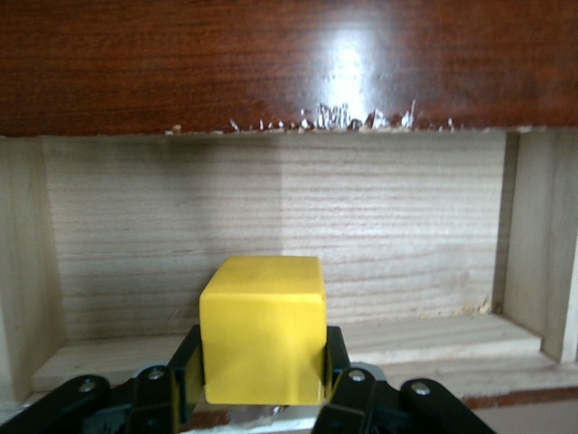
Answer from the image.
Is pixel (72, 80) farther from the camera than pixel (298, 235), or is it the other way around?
pixel (298, 235)

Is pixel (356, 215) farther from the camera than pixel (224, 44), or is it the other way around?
pixel (356, 215)

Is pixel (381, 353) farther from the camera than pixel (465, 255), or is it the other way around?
pixel (465, 255)

